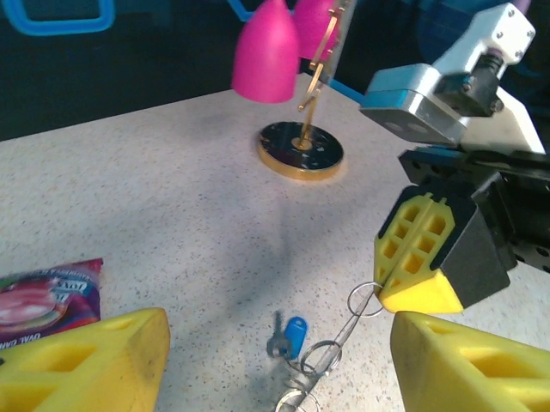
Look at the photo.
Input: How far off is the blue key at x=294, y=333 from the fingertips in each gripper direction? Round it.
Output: Right by 2 centimetres, down by 20 centimetres and forward by 18 centimetres
